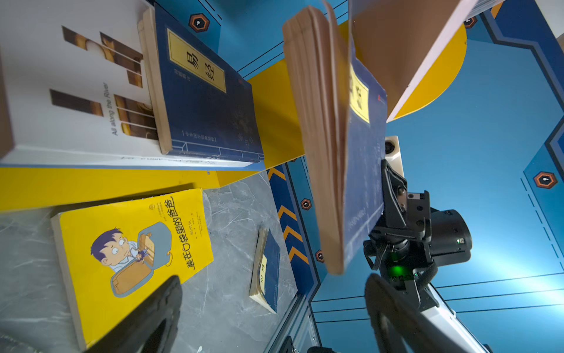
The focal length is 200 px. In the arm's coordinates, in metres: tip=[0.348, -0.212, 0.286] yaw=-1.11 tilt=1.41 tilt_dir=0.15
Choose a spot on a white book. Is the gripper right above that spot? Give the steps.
White book: at (70, 85)
Going straight down, the gripper lands at: (27, 330)
Error right in the picture ≈ -0.103 m (measured in the arm's xy plane; from this camera angle, the point appears right of the landing spot)
Error up in the picture ≈ 0.105 m
Picture right, in the arm's axes = (cos(yaw), sin(yaw)) = (cos(-1.11), sin(-1.11)) = (0.445, -0.896)
Picture up, in the arm's axes = (-sin(yaw), cos(yaw)) = (0.896, 0.445)
Move = error right · picture right + error up · picture up = -0.103 · (0.445, -0.896) + 0.105 · (0.896, 0.445) = (0.048, 0.139) m
New position = tip + move = (0.348, -0.212) + (0.048, 0.139) = (0.396, -0.073) m
Distance to move = √(0.048² + 0.139²) = 0.147 m
Lined up (within 0.02 m)? 0.147 ≥ 0.02, so no
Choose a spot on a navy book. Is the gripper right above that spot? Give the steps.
Navy book: at (363, 171)
Going straight down, the gripper lands at: (27, 330)
Error right in the picture ≈ 0.036 m
Error up in the picture ≈ 0.075 m
Picture right, in the arm's axes = (cos(yaw), sin(yaw)) = (cos(-1.11), sin(-1.11)) = (0.445, -0.896)
Picture up, in the arm's axes = (-sin(yaw), cos(yaw)) = (0.896, 0.445)
Move = error right · picture right + error up · picture up = 0.036 · (0.445, -0.896) + 0.075 · (0.896, 0.445) = (0.083, 0.001) m
New position = tip + move = (0.348, -0.212) + (0.083, 0.001) = (0.431, -0.211) m
Distance to move = √(0.083² + 0.001²) = 0.083 m
Lined up (within 0.02 m)? 0.083 ≥ 0.02, so no
